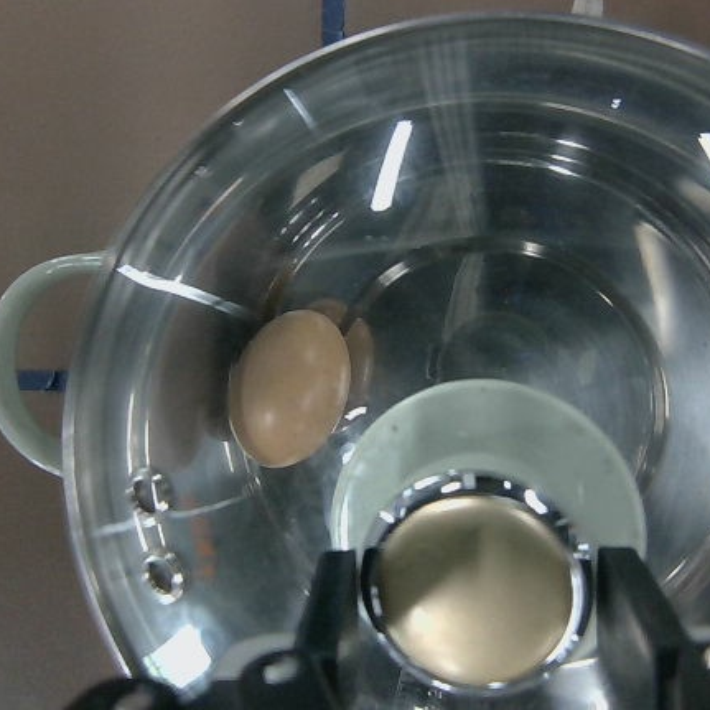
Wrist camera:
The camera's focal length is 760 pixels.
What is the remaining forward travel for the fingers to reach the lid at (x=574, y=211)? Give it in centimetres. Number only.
11.4

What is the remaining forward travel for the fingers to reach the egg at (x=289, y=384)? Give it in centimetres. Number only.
11.2

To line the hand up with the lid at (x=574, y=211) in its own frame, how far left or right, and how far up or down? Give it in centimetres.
4.2 to the right, 8.5 up

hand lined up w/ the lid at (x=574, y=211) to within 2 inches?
Nope.

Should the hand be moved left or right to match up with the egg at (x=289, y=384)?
left

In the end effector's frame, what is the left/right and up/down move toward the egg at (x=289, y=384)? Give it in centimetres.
5.8 to the left, 2.4 up

